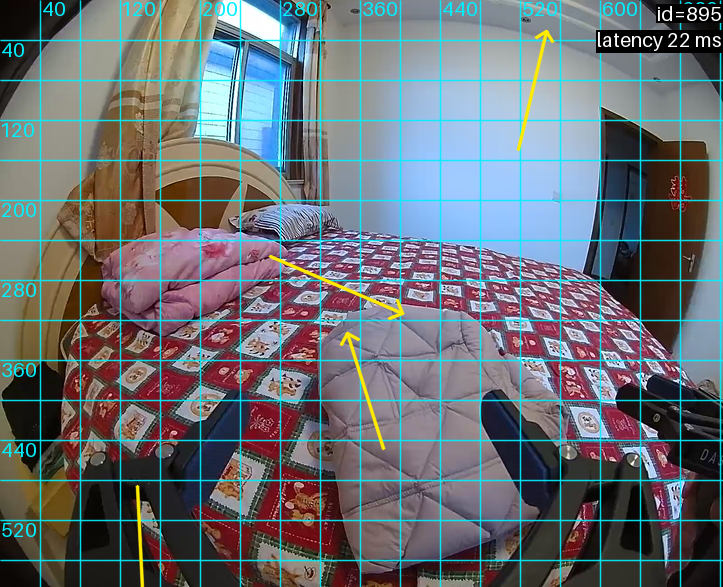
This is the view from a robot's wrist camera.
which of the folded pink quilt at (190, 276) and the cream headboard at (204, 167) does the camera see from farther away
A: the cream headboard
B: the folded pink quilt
A
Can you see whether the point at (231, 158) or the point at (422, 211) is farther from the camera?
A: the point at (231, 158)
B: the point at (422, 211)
B
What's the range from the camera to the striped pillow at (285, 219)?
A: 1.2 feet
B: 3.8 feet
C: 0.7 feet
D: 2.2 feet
B
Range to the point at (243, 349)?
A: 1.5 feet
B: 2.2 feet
A
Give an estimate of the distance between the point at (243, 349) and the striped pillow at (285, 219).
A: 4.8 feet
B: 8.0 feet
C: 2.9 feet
C
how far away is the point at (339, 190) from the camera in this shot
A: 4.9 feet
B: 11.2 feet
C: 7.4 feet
C
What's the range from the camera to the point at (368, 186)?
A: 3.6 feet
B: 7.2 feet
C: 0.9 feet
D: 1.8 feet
B
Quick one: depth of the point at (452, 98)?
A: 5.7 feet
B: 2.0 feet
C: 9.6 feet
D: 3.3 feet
A
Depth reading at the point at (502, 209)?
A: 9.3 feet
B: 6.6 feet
B
